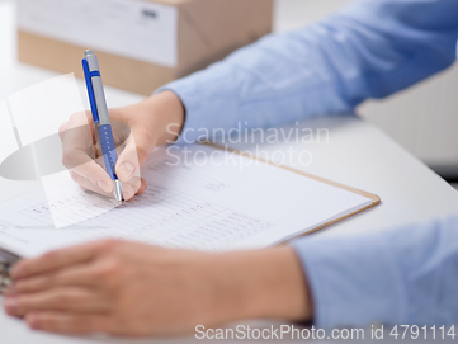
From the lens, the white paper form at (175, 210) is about 31.4 inches away.
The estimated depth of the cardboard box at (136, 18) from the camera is 41.8 inches.
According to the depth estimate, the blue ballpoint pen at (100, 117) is 32.5 inches from the camera.
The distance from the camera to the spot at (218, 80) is 38.3 inches.
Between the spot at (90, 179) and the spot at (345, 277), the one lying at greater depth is the spot at (90, 179).
